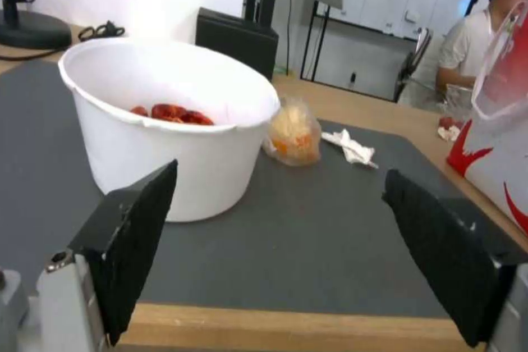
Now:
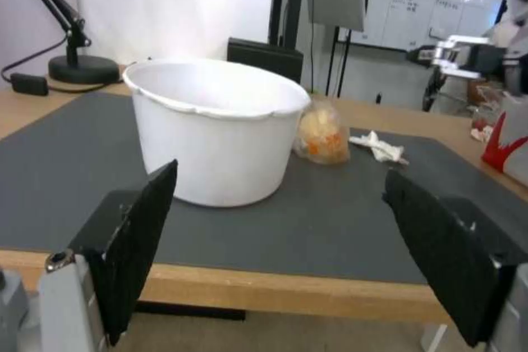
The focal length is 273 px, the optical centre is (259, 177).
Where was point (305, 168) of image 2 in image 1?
[273, 170]
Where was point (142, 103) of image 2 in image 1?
[82, 104]
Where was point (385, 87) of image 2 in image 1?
[360, 66]
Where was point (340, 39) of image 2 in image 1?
[318, 13]
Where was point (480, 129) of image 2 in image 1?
[446, 128]
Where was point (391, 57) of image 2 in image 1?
[368, 37]
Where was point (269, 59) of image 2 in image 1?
[243, 37]
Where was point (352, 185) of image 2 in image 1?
[320, 192]
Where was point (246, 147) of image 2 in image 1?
[205, 162]
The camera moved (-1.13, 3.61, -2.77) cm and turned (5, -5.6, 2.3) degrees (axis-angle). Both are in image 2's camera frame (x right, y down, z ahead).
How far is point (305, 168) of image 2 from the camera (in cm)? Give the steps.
In image 1: (273, 170)
Lens distortion: small
Without the rotation = (273, 170) rotated by (-5, 5.6, -2.3) degrees = (300, 193)
Shift in y = 193 - 168 = 25 px
Pixels from centre = 193 - 177 = 16 px
Depth = (focal length · move down - pixels from centre · move ahead) / shift = (273 · 3.61 - 16 · (-2.77)) / 25 = (985.53 - (-44.32)) / 25 = 1029.85 / 25 = 41.2 cm
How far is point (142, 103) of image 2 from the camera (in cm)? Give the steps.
In image 1: (82, 104)
Lens distortion: small, but non-square pixels can throw off triangulation
Estimated depth ≈ 27.6 cm
